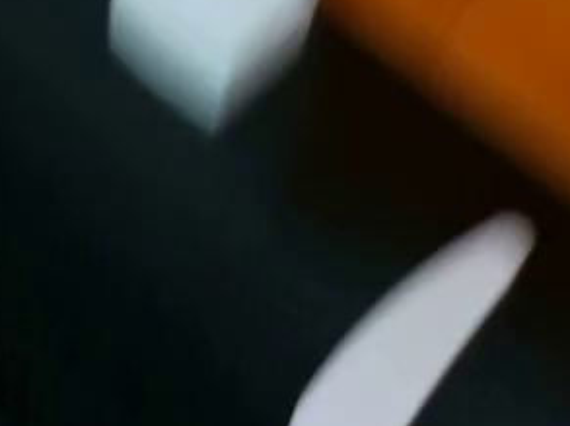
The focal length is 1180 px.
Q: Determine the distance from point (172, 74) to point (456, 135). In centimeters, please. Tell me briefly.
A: Estimated: 6.9 cm.
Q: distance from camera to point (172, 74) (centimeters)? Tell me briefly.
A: Point (172, 74) sits about 28.1 cm away.
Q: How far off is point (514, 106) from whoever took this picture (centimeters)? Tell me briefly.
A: Close to 28.6 cm.
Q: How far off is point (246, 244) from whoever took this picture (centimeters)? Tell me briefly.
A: Estimated at 26.9 cm.
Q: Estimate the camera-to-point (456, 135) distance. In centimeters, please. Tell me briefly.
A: 28.5 cm or so.
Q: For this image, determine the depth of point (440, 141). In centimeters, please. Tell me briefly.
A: Close to 28.4 cm.
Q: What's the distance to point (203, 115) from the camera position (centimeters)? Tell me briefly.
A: 27.9 cm or so.
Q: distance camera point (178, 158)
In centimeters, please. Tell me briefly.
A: Roughly 27.4 cm from the viewpoint.
